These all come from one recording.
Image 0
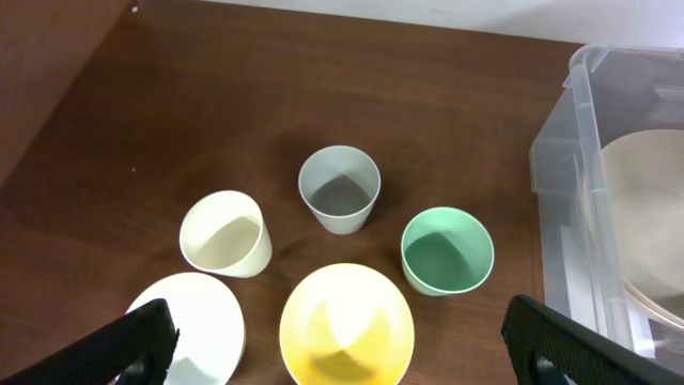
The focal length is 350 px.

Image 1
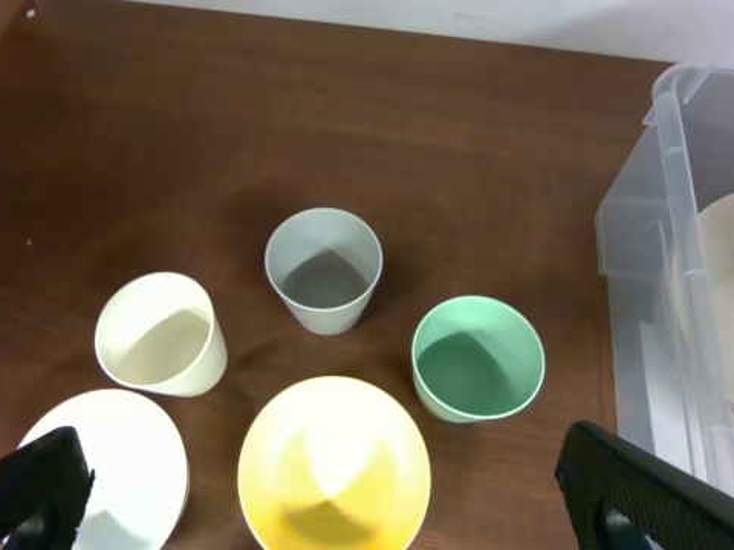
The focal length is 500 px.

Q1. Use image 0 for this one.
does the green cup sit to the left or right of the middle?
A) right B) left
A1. A

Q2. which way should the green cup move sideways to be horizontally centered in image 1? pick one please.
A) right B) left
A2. B

